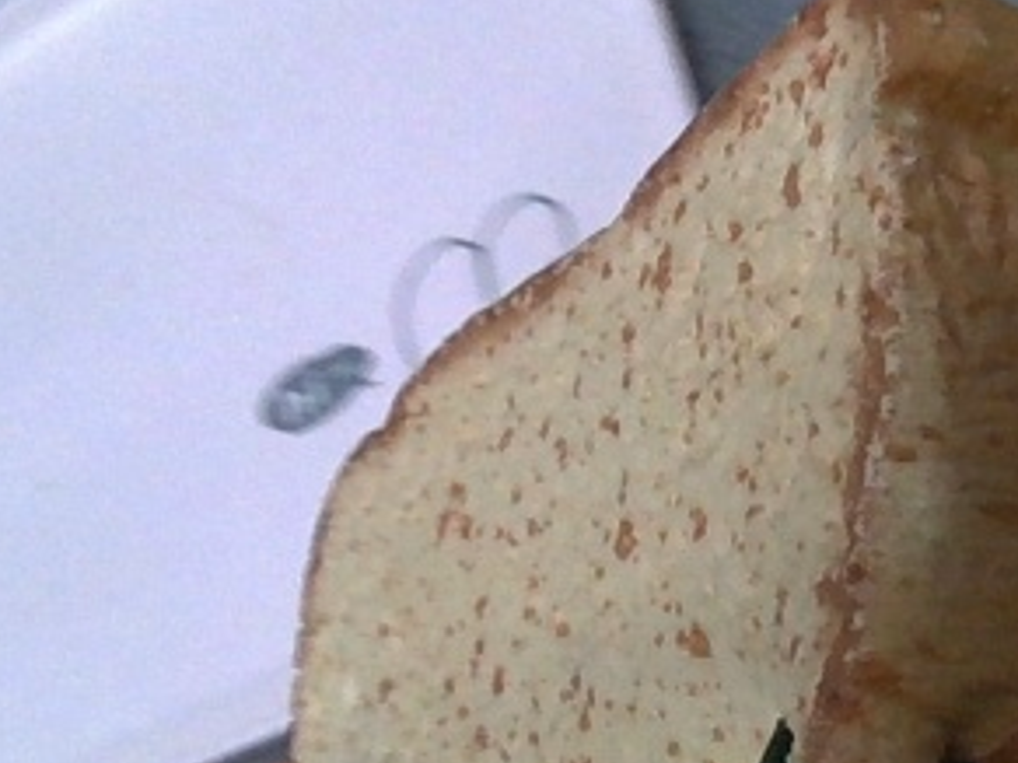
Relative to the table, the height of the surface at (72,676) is 0 mm.
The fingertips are 144 mm off the table.
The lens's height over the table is 239 mm.
